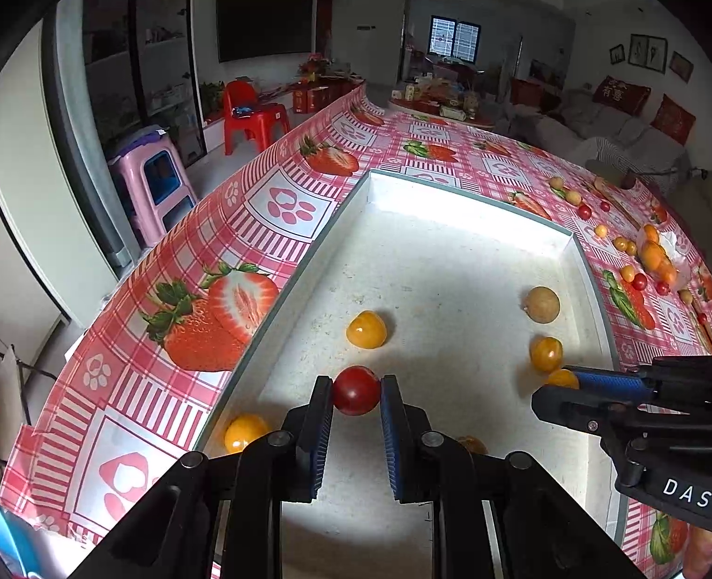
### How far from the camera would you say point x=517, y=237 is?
236 mm.

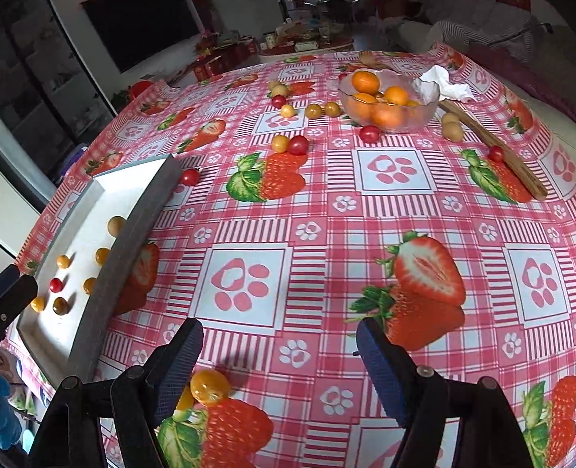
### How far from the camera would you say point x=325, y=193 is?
213 mm.

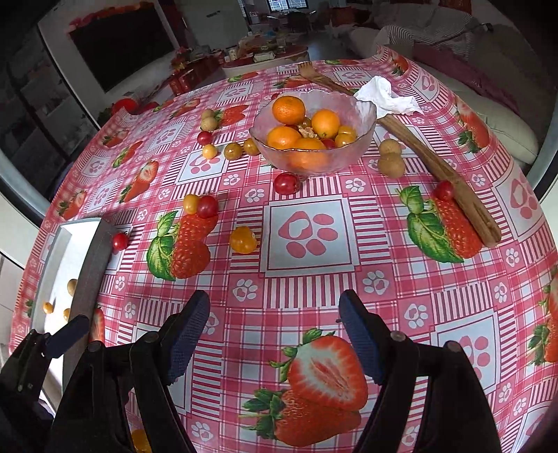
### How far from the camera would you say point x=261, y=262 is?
167 mm.

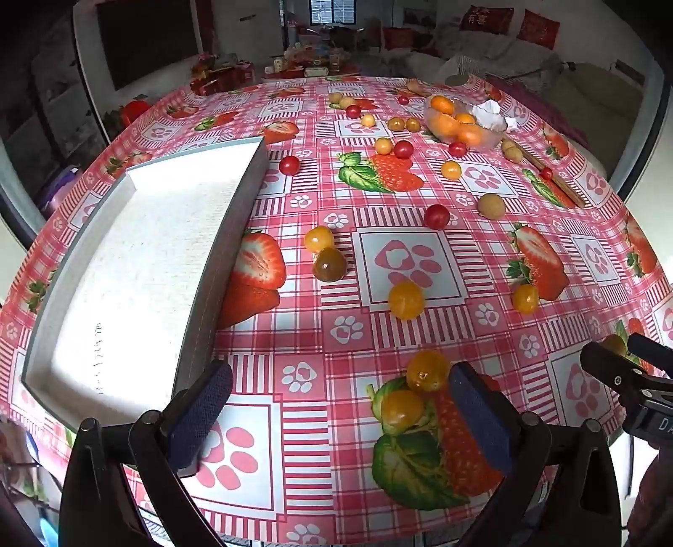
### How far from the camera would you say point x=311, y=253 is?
185 mm.

